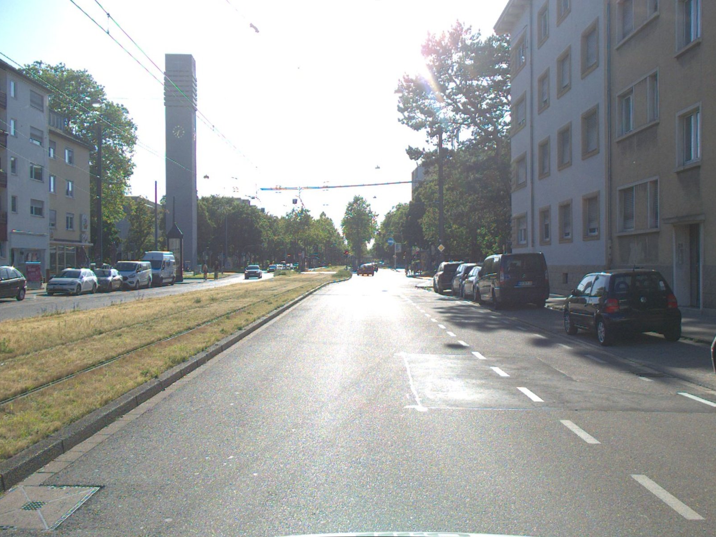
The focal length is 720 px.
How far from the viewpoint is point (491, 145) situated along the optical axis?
2134 inches

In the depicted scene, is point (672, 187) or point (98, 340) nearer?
point (98, 340)

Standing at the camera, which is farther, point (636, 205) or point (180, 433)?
point (636, 205)

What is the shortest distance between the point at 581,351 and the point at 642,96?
1235 cm

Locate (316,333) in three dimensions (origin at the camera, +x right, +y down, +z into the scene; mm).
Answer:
(-946, 1425, 16598)

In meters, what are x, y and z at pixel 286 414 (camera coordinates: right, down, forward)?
(-0.76, 1.47, 7.64)

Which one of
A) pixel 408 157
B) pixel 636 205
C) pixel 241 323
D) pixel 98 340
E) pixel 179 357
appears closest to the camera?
pixel 179 357

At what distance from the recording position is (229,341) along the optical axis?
13.9 meters

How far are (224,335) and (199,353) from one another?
2.86m

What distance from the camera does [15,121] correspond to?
181ft

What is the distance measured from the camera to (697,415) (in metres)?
7.99

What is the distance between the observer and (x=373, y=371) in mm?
10896

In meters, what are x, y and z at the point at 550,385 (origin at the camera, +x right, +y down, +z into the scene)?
(2.64, 1.53, 9.89)

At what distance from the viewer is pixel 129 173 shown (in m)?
77.0

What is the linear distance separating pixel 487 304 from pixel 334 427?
22.1 m

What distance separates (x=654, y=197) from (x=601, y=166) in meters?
4.75

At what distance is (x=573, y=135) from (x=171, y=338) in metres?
21.9

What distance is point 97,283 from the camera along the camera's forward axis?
46.0 m

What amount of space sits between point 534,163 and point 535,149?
0.72 metres

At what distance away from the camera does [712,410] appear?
324 inches

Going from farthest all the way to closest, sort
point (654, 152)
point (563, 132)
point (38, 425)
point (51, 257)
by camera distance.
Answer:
point (51, 257) > point (563, 132) > point (654, 152) > point (38, 425)

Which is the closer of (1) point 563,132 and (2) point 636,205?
(2) point 636,205

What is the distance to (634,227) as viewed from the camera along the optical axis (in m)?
24.3
